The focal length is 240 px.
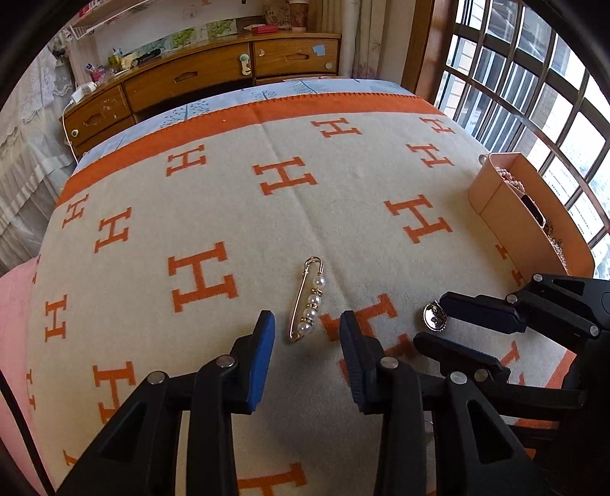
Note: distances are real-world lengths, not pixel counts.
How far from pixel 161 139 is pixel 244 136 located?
132 mm

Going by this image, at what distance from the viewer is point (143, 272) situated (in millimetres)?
147

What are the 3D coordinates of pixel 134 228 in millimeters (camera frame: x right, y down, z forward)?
(-151, -27, 168)

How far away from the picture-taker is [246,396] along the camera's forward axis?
6.4cm

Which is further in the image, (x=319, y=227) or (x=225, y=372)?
(x=319, y=227)

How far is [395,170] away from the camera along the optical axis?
204 millimetres

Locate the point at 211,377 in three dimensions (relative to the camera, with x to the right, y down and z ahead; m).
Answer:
(-0.031, 0.040, 0.067)

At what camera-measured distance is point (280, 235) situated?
0.163 metres

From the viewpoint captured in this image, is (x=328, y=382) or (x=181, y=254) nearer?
(x=328, y=382)

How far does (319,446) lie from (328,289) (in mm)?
95

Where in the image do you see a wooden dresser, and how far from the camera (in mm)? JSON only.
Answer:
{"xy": [214, 76], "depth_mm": 619}

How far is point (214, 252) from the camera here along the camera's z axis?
15.6 cm

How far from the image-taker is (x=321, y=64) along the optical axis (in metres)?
0.683

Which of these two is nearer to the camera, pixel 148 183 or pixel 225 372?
pixel 225 372

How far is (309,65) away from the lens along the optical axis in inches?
26.77

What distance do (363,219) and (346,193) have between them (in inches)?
1.13

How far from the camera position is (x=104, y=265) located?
149 mm

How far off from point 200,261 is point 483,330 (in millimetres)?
208
